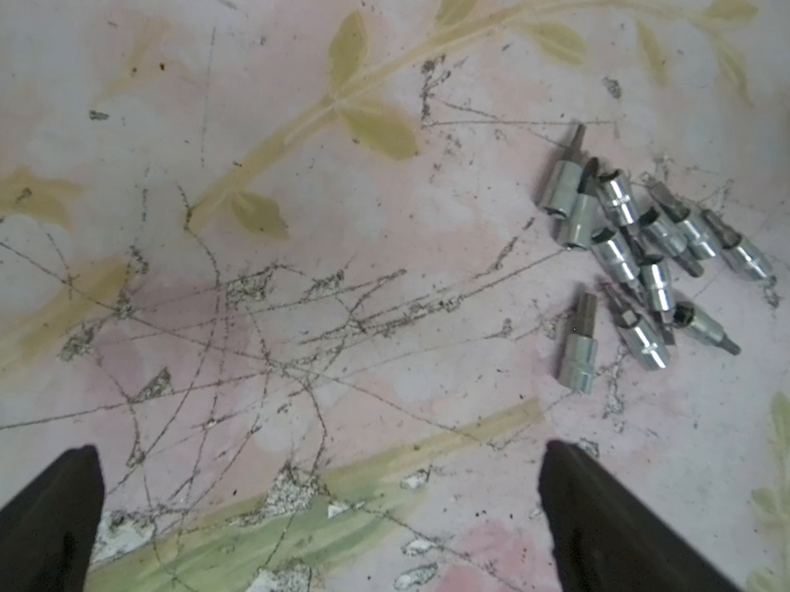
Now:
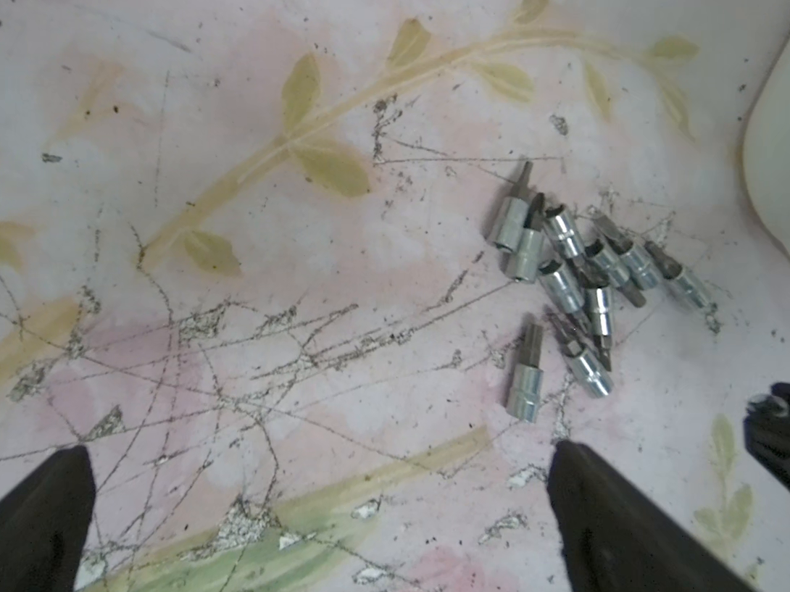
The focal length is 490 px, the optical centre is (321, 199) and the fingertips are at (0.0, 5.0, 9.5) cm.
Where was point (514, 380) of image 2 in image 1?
[567, 351]
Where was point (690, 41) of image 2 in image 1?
[748, 2]
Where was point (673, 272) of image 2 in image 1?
[732, 242]
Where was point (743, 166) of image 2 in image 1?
out of view
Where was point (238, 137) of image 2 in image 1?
[285, 96]
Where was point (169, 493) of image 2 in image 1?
[217, 457]
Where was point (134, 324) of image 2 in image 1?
[182, 286]
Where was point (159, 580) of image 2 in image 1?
[208, 545]
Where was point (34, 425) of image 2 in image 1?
[84, 386]
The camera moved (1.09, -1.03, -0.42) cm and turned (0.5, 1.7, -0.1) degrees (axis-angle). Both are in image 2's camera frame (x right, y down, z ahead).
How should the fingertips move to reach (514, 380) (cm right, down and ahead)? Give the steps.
Match in image 1: (567, 351)
Lens distortion: small
Corrected for the turn = (567, 351) rotated by (-0.5, -1.7, 0.1) degrees = (549, 354)
Parallax in x = 549 - 514 = 35 px
Pixels from centre = 549 - 321 = 228 px
Depth = (focal length * move right - pixels from centre * move ahead) / parallax = (490 * 1.09 - 228 * (-0.42)) / 35 = (534.1 - (-95.76)) / 35 = 629.86 / 35 = 18.0 cm
Right of the camera: about 7.1 cm
Down from the camera: about 6.3 cm
Offset = (right, down, depth) - fingertips = (7.1, 6.3, 18.0) - (0.0, 5.0, 9.5) = (7.1, 1.3, 8.5) cm
Between the fingers? no
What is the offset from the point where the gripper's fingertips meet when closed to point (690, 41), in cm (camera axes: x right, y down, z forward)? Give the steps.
Match in image 1: (748, 2)
Lens distortion: small
Corrected for the turn = (748, 2) rotated by (-0.5, -1.7, 0.1) degrees = (722, 12)
Parallax in x = 722 - 690 = 32 px
Pixels from centre = 722 - 321 = 401 px
Depth = (focal length * move right - pixels from centre * move ahead) / parallax = (490 * 1.09 - 401 * (-0.42)) / 32 = (534.1 - (-168.42)) / 32 = 702.52 / 32 = 22.0 cm
Right of the camera: about 16.7 cm
Down from the camera: about -6.6 cm
Offset = (right, down, depth) - fingertips = (16.7, -6.6, 22.0) - (0.0, 5.0, 9.5) = (16.7, -11.6, 12.5) cm
Between the fingers? no
